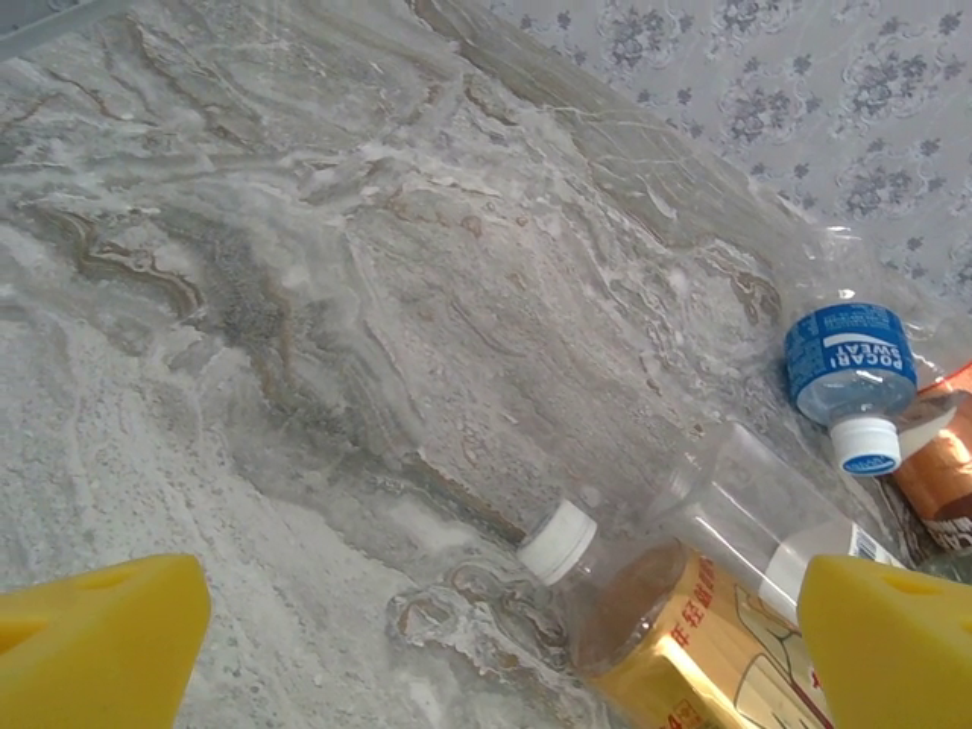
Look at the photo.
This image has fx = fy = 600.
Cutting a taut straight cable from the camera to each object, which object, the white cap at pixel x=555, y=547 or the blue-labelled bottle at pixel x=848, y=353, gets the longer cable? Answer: the blue-labelled bottle
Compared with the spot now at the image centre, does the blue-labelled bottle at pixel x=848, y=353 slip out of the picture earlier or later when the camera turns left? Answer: earlier
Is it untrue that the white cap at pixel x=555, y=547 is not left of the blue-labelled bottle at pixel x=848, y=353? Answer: yes
